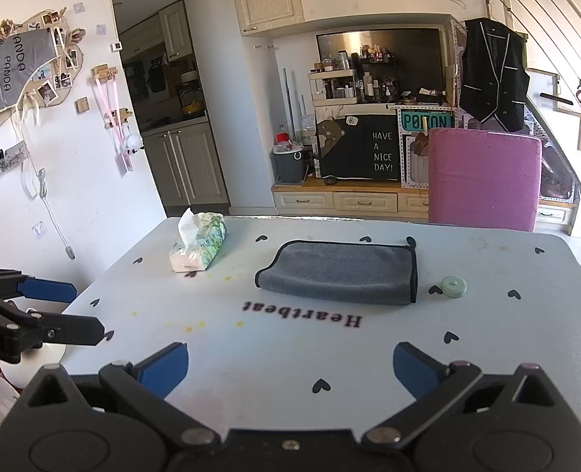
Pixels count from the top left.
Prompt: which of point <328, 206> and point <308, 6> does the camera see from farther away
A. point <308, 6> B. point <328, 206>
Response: B. point <328, 206>

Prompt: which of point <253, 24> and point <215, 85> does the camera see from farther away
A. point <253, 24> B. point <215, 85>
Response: B. point <215, 85>

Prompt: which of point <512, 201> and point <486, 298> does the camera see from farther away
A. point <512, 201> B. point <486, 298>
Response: A. point <512, 201>

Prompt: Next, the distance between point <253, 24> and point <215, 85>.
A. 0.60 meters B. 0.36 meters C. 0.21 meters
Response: A. 0.60 meters

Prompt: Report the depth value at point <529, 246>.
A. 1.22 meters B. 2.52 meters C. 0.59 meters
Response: C. 0.59 meters

